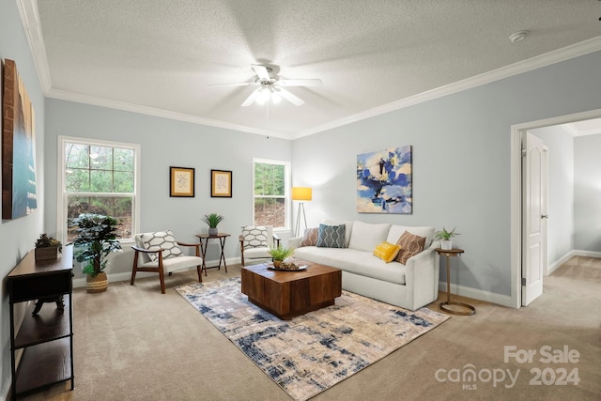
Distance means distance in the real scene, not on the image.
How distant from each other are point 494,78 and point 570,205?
462 centimetres

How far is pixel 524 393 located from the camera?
1.93 m

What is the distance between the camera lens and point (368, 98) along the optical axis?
4332mm

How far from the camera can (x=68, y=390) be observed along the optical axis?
6.35 ft

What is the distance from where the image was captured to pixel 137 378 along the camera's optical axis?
2.07m

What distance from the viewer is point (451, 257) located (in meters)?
3.90

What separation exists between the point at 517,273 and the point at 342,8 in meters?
3.34

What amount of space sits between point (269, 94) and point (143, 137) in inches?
96.3

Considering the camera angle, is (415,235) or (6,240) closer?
(6,240)

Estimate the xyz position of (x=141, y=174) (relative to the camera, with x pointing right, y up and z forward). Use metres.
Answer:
(-2.59, 0.43, 4.78)

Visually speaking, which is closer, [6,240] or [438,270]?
[6,240]

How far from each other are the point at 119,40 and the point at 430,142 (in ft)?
12.7

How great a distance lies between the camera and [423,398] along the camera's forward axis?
1.86 m

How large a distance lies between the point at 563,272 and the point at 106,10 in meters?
7.15

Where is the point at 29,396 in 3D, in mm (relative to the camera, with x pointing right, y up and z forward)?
(-1720, -1246, 1864)

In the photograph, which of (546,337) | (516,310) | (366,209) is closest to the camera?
(546,337)

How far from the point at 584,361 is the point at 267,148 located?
5.53 meters

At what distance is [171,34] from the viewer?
2.68m

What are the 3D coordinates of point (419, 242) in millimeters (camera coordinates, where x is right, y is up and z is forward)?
(1486, -529, 3672)

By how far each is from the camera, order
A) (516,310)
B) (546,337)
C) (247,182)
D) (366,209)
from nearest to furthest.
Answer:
(546,337), (516,310), (366,209), (247,182)

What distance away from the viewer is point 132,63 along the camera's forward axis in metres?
3.27

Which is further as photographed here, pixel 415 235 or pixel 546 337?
pixel 415 235

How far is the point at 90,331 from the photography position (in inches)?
109
